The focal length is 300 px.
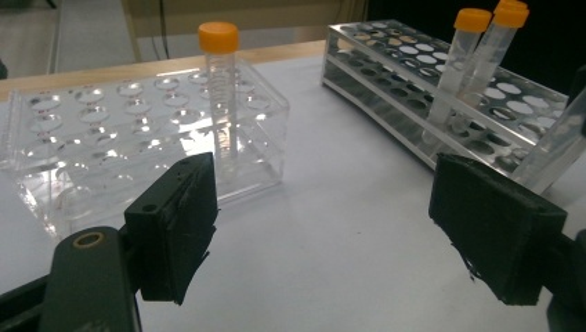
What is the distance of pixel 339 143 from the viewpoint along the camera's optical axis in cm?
29.6

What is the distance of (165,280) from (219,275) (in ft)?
0.410

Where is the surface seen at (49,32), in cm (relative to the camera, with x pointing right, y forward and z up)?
(-175.0, 213.6, 95.8)

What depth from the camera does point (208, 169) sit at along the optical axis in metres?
0.087

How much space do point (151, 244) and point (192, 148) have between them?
0.132 m

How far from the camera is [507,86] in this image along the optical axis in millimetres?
253

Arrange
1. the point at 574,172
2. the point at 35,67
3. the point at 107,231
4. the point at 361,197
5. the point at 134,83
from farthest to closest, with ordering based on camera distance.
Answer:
the point at 35,67
the point at 574,172
the point at 361,197
the point at 134,83
the point at 107,231

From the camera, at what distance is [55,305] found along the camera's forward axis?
0.046 metres

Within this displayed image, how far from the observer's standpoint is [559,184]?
0.909 ft

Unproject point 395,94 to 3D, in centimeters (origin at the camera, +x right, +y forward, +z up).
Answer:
(10.4, 30.2, 7.2)

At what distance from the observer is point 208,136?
18.9cm

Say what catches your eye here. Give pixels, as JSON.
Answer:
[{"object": "clear plastic rack", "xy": [125, 132]}]

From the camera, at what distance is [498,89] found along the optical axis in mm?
247

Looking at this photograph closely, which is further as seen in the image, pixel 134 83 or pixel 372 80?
pixel 372 80

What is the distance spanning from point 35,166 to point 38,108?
0.183ft

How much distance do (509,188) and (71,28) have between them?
2950 millimetres

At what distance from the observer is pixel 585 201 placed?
263 mm

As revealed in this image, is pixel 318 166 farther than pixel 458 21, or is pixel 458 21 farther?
pixel 318 166
